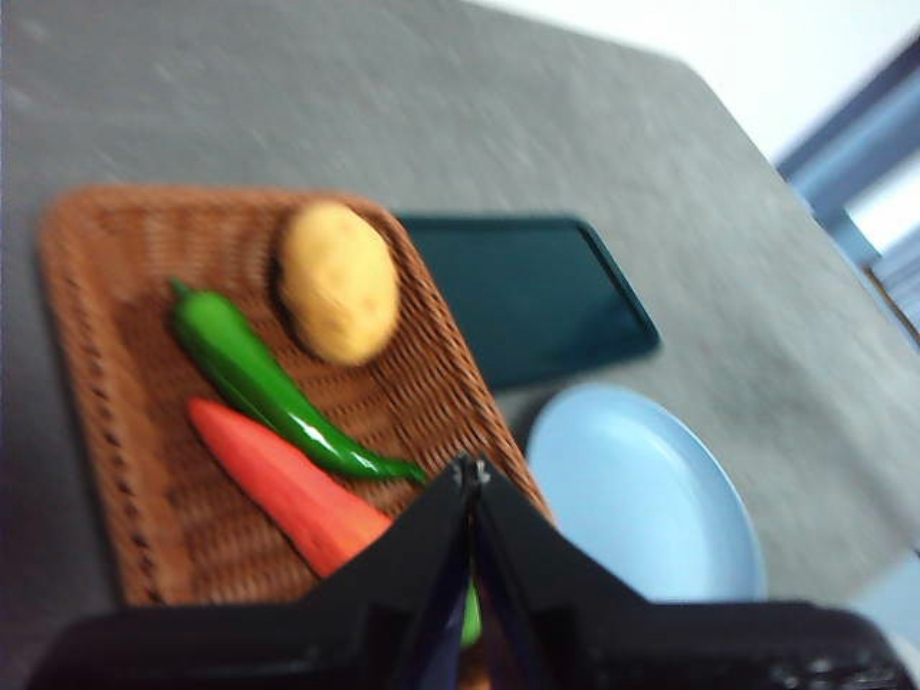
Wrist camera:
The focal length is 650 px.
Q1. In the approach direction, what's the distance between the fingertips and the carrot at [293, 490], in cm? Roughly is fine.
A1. about 15 centimetres

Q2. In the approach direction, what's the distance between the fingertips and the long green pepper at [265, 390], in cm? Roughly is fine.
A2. about 19 centimetres

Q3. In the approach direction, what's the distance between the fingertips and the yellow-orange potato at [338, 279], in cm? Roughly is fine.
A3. about 23 centimetres

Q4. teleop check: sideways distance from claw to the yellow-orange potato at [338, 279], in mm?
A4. left: 71 millimetres

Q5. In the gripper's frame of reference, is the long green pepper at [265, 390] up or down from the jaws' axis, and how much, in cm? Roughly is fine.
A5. down: 7 centimetres

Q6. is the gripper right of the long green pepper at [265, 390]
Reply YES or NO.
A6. YES

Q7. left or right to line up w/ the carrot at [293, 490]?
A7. left

